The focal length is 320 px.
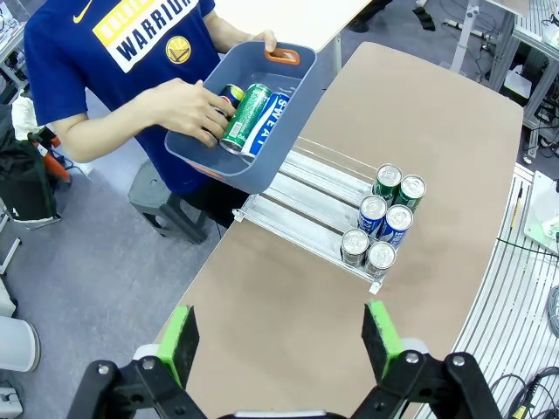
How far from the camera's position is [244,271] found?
71.5 cm

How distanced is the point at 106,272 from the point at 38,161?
82.7cm

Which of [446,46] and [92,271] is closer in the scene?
[92,271]

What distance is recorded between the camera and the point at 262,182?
0.520m

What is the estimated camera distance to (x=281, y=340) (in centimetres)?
64.3

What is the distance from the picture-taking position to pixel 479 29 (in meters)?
2.104

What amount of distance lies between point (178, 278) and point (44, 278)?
113.4 centimetres

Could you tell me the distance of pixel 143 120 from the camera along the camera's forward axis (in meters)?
0.496

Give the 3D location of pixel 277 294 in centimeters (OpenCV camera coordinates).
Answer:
(-0.9, 18.3, 68.4)

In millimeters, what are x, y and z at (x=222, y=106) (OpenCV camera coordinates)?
(-104, -186, 529)

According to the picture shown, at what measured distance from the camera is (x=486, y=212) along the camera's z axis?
667 mm

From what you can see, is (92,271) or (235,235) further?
(92,271)

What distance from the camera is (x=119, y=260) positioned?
1.750 m

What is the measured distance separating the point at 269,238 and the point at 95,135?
0.444 m

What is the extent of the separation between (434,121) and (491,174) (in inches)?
8.49

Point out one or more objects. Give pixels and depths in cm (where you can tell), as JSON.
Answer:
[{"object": "green can", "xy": [246, 116], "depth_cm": 53.2}, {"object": "blue can", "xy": [269, 121]}, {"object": "black can", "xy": [230, 92], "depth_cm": 56.4}]

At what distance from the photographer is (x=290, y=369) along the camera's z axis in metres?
0.616
